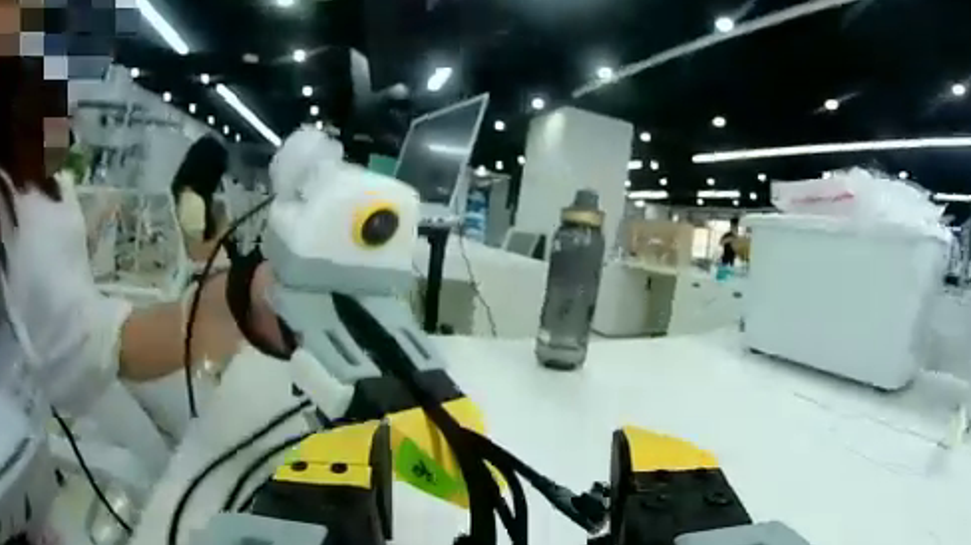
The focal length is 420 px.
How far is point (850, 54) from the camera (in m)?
2.70
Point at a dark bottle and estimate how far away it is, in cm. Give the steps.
Location: (570, 281)
Edge pixels: (547, 275), (600, 283)
Size in the image = √((600 - 547)² + (283 - 275)²) = 54 px
Actual size ≈ 7.2 cm
Distance from the camera = focal length · actual size / size in the image = 420 · 7.2 / 54 = 56.0 cm
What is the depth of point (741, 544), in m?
0.05
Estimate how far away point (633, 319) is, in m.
3.99
